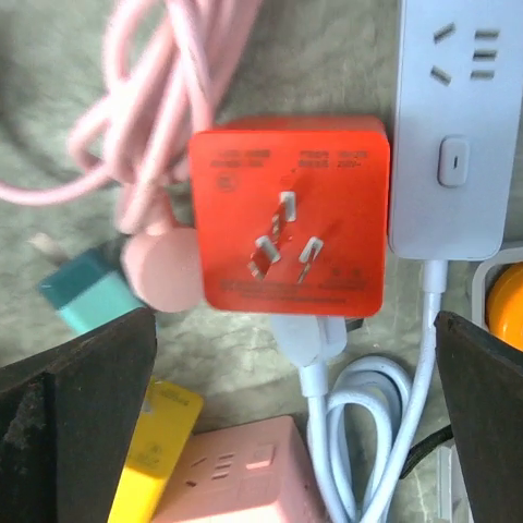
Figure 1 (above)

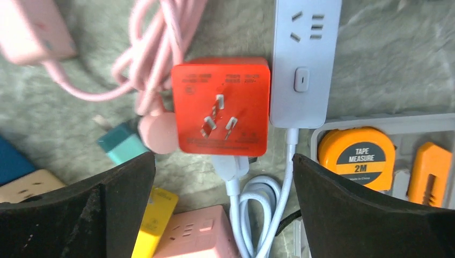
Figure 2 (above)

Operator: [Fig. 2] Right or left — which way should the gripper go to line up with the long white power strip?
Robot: right
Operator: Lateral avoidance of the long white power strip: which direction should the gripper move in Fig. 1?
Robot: left
